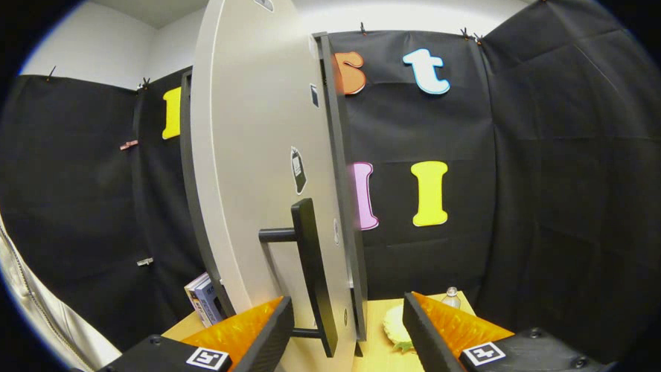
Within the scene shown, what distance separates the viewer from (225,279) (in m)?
0.135

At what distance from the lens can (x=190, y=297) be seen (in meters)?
0.602

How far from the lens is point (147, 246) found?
0.872 meters

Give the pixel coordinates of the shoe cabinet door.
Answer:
[249,167]

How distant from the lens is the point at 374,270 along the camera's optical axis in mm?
876

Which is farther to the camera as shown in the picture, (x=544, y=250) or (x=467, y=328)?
(x=544, y=250)

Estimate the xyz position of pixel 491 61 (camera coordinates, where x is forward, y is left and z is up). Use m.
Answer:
(0.689, -0.625, 0.589)

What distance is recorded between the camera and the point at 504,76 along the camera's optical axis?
2.138 ft

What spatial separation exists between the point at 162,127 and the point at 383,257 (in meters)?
1.135

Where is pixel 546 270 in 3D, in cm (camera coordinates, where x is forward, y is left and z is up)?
(52.3, -72.1, -31.3)

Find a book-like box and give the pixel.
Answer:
(201, 297)

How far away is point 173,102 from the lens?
2.823 feet

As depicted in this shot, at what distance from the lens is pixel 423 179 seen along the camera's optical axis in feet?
2.728

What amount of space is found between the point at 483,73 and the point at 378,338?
45.94 inches

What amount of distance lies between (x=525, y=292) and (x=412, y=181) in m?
0.682

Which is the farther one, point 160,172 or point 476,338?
point 160,172

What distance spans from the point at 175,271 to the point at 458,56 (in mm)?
1622

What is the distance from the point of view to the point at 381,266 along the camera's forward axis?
0.874m

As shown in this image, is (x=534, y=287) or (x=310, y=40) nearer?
(x=310, y=40)
